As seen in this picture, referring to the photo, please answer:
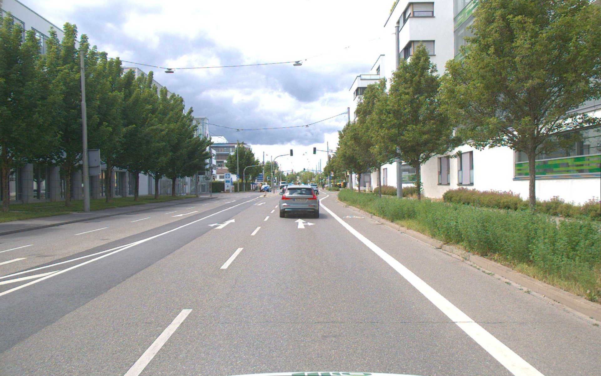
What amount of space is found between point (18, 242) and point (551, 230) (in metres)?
14.9

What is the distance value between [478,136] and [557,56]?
8.23 ft

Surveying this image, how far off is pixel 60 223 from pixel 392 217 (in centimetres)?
1532

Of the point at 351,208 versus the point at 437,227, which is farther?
the point at 351,208

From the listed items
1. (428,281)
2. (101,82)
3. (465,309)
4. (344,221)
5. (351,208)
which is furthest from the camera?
(101,82)

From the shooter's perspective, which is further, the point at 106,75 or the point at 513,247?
the point at 106,75

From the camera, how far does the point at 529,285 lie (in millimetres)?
7606

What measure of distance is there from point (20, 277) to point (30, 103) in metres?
21.9

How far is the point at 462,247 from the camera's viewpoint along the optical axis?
1082cm

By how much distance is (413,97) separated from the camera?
72.6 ft

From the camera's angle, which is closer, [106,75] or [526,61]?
[526,61]

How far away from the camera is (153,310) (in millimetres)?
6204

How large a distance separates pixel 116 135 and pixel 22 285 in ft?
94.4

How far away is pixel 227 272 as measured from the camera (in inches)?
341

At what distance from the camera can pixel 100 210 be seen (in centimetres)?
3334

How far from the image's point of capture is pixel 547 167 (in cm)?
2922

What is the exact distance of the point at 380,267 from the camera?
30.2 feet

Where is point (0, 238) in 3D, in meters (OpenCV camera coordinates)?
(-10.43, 1.76, 17.28)

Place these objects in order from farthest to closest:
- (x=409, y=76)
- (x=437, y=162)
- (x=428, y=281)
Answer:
(x=437, y=162) → (x=409, y=76) → (x=428, y=281)

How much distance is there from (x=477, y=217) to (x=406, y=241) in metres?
2.75

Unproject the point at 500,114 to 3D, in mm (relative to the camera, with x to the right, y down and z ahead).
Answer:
(4410, -1523, 11444)

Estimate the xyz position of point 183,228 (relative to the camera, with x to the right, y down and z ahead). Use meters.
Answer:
(-4.26, 1.45, 17.64)

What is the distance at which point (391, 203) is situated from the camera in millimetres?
19612
